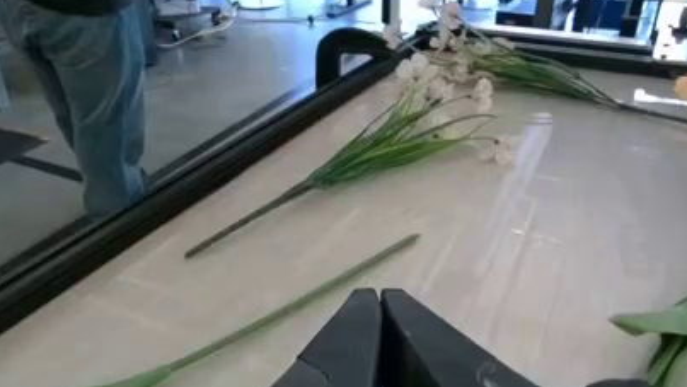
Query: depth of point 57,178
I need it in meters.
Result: I'd say 2.31 meters.
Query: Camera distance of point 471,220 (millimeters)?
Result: Somewhere near 399 millimeters.
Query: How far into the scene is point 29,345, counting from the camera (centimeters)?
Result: I'd estimate 29 centimeters.
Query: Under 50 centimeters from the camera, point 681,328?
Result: yep
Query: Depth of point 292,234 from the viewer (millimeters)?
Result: It's 388 millimeters away.
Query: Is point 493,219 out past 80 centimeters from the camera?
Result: nope
